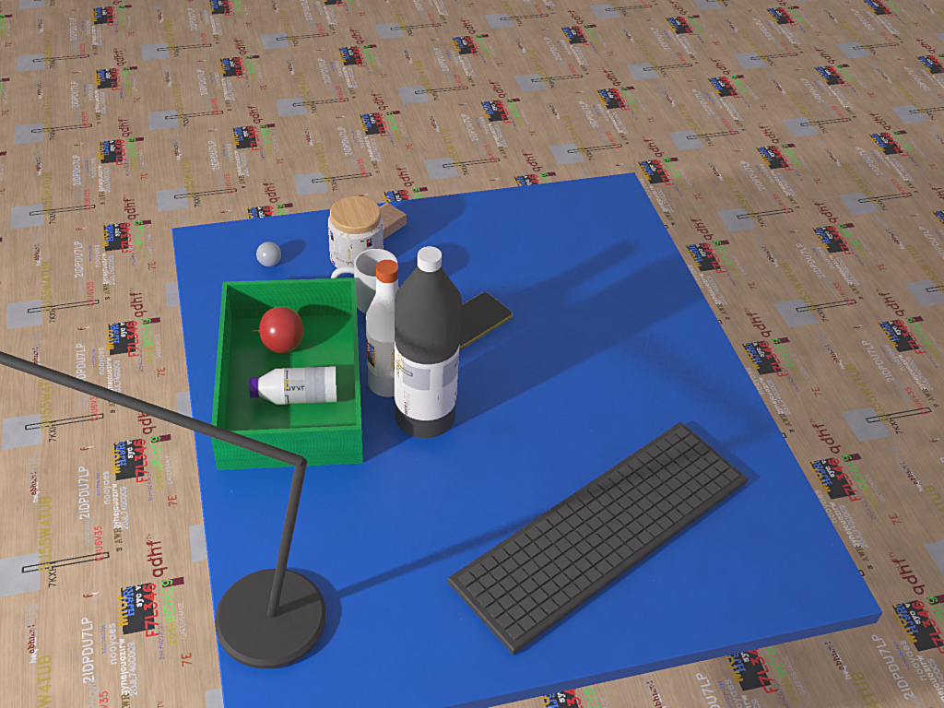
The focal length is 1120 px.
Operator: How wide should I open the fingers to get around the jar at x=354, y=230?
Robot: Somewhere near 0.08 m.
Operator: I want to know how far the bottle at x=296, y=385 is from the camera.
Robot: Approximately 1.60 m.
